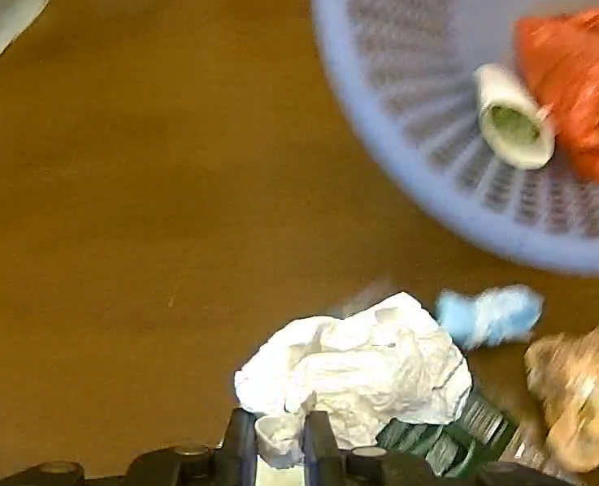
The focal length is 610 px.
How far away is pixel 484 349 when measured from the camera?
325mm

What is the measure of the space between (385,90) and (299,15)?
309 millimetres

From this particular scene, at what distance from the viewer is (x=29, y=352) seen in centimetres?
36.6

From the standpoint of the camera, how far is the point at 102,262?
394mm

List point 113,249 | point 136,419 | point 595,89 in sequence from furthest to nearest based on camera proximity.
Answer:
point 113,249, point 136,419, point 595,89

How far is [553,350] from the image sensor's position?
0.988ft

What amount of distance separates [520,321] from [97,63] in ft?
1.370

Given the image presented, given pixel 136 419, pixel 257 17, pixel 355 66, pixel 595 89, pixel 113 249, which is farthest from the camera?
pixel 257 17

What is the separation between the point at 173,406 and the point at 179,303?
0.220 ft

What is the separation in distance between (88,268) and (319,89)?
212 mm

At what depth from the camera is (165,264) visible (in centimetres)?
38.6

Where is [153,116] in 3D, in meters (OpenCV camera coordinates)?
(-0.114, -0.101, 0.461)

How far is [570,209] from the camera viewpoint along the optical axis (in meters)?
0.257

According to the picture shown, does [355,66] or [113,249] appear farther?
[113,249]

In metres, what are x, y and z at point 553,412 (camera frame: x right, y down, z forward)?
(0.129, 0.083, 0.278)

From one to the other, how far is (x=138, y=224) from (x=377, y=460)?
1.111ft

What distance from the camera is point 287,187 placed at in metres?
0.403

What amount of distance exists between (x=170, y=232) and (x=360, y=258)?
0.419ft

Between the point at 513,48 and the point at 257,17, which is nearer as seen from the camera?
the point at 513,48

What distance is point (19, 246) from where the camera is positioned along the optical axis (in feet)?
1.359

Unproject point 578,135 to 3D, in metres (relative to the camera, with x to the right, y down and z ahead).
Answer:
(0.141, -0.057, 0.283)

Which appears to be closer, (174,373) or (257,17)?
(174,373)

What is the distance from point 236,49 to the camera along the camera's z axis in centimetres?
48.9
